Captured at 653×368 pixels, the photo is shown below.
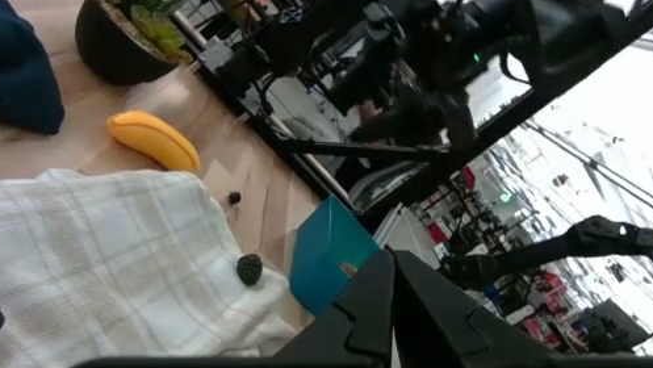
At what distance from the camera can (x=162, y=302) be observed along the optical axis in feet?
0.953

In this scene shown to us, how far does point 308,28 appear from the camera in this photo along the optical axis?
2.310ft

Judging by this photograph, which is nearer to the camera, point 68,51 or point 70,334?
point 70,334

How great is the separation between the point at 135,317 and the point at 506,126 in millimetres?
673

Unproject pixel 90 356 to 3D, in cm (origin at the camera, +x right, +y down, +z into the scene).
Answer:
(-12.0, 8.8, 22.3)

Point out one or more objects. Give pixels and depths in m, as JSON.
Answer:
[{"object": "small potted plant", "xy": [122, 24], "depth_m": 0.442}, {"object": "banana", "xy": [157, 139], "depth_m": 0.419}]

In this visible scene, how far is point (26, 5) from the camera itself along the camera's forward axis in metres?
0.442

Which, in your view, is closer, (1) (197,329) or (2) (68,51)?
(1) (197,329)

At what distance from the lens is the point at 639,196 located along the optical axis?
3.692m

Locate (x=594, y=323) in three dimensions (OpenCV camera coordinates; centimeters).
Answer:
(218.3, 114.0, 324.9)

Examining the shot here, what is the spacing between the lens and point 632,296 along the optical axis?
3.264 meters

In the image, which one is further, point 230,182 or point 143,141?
point 230,182

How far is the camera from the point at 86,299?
240mm

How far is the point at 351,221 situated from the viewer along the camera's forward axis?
64.9cm

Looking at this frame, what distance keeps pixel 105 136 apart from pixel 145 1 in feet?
0.523

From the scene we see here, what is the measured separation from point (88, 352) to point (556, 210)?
4427 millimetres

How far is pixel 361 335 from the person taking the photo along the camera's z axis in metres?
0.062

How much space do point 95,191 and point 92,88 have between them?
20.3cm
